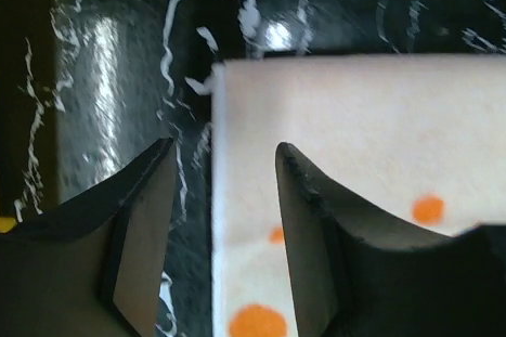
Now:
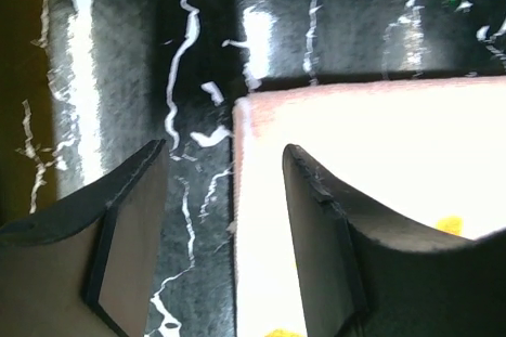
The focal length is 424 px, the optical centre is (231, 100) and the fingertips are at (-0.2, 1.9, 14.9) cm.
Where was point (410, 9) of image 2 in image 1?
out of view
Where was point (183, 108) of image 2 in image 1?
[178, 55]
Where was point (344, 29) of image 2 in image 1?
out of view
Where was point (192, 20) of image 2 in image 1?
out of view
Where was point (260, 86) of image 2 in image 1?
[254, 34]
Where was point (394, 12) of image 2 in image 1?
out of view
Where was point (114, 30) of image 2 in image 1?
out of view
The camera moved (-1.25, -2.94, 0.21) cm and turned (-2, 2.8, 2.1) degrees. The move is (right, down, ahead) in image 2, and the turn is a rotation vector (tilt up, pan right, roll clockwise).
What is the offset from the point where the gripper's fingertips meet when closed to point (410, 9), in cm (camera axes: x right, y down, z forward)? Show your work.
Match in image 1: out of view, so can't triangulate
Depth ≈ 18.0 cm
Right of the camera = (x - centre x) × depth / focal length = (410 - 231) × 18.0 / 424 = 7.6 cm
Down from the camera = (y - centre y) × depth / focal length = (9 - 100) × 18.0 / 424 = -3.9 cm
From the fingertips = (right, down, depth) - fingertips = (7.6, -3.9, 18.0) - (-0.2, 1.9, 14.9) = (7.8, -5.8, 3.1) cm
Between the fingers? no
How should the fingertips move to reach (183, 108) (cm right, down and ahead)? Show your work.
Match in image 1: (178, 55)
Lens distortion: small
Without the rotation = (178, 55) rotated by (2, -2.8, -2.1) degrees = (155, 42)
Parallax in y = 42 - 108 = -66 px
Pixels from centre = 42 - 100 = -58 px
Depth = (focal length × move down - pixels from centre × move ahead) / parallax = (424 × (-2.94) - (-58) × 0.21) / (-66) = (-1246.56 - (-12.18)) / (-66) = -1234.38 / (-66) = 18.7 cm
Right of the camera = (x - centre x) × depth / focal length = (183 - 231) × 18.7 / 424 = -2.1 cm
Down from the camera = (y - centre y) × depth / focal length = (108 - 100) × 18.7 / 424 = 0.4 cm
From the fingertips = (right, down, depth) - fingertips = (-2.1, 0.4, 18.7) - (-0.2, 1.9, 14.9) = (-1.9, -1.5, 3.8) cm
Between the fingers? no
